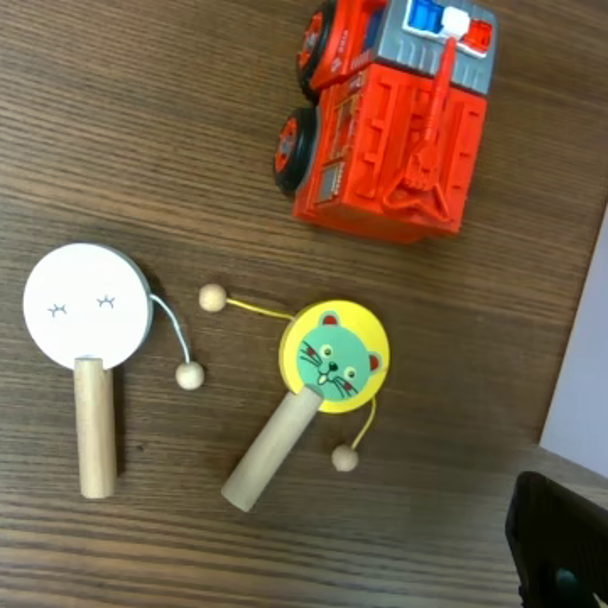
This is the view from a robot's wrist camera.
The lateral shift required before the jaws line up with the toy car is 41 mm to the right.
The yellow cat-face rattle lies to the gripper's right.
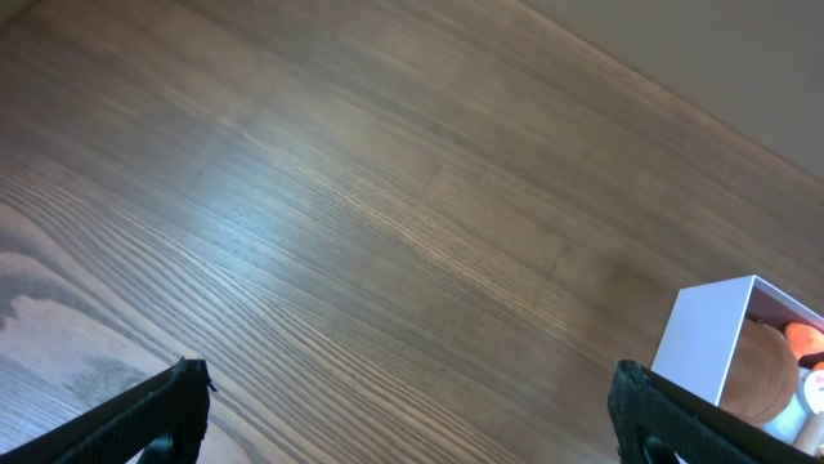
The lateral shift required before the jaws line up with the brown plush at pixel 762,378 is 314 mm to the right.
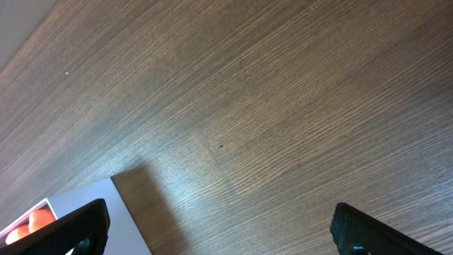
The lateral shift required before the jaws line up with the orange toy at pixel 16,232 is 254 mm to the left.
